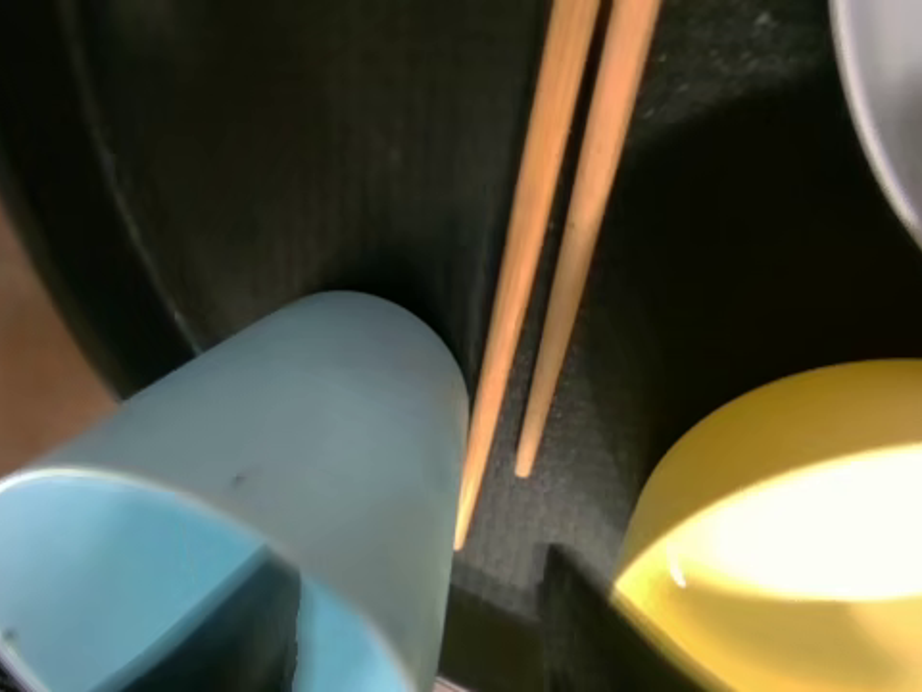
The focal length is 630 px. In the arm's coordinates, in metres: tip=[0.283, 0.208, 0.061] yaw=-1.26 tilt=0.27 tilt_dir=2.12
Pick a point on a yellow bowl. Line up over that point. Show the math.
Yellow bowl: at (828, 573)
Spot straight below the gripper: (414, 573)
Error right in the picture ≈ 0.087 m
Error up in the picture ≈ -0.045 m
Picture right, in the arm's axes = (cos(yaw), sin(yaw)) = (cos(-1.26), sin(-1.26)) = (0.306, -0.952)
Picture up, in the arm's axes = (-sin(yaw), cos(yaw)) = (0.952, 0.306)
Move = error right × picture right + error up × picture up = 0.087 × (0.306, -0.952) + (-0.045) × (0.952, 0.306) = (-0.016, -0.097) m
Goal = tip + move = (0.283, 0.208) + (-0.016, -0.097) = (0.267, 0.111) m
Distance to move = √((-0.016)² + (-0.097)²) = 0.098 m
Lined up to begin with (within 0.02 m)? 0.098 ≥ 0.02, so no
